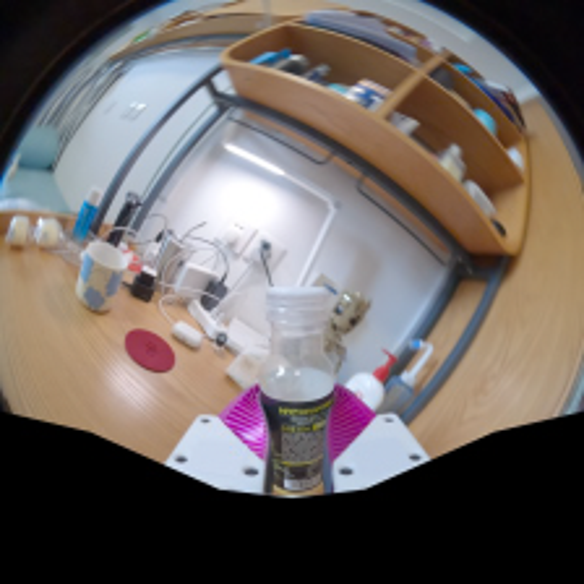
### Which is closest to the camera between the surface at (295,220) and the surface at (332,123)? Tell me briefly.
Going with the surface at (332,123).

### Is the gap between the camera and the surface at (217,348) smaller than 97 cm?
Yes.

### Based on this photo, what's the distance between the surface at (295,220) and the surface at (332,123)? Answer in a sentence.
That's roughly 27.1 cm.

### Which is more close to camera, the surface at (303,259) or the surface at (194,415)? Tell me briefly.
The surface at (194,415), by the look of it.

